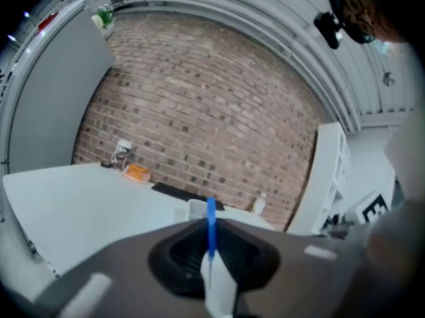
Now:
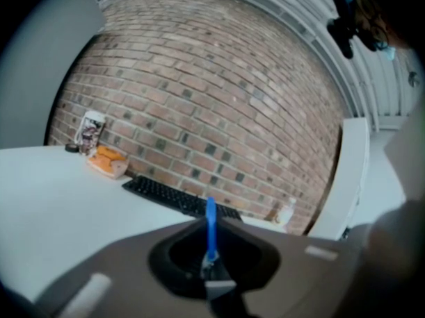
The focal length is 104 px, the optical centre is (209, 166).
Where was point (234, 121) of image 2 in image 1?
[216, 145]
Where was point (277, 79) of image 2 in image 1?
[249, 107]
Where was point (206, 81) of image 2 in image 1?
[197, 119]
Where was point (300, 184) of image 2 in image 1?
[273, 183]
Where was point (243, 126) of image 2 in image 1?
[222, 147]
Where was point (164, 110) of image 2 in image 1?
[171, 140]
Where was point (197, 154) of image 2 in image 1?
[194, 167]
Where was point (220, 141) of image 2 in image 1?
[207, 158]
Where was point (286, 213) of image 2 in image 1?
[259, 204]
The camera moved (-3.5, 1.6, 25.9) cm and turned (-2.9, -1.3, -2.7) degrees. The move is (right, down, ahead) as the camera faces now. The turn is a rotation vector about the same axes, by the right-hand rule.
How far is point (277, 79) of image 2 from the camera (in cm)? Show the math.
Match in image 1: (249, 107)
Lens distortion: too large to triangulate
Depth ≈ 42.3 cm
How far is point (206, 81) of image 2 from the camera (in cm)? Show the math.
Match in image 1: (197, 119)
Lens distortion: too large to triangulate
Depth ≈ 37.2 cm
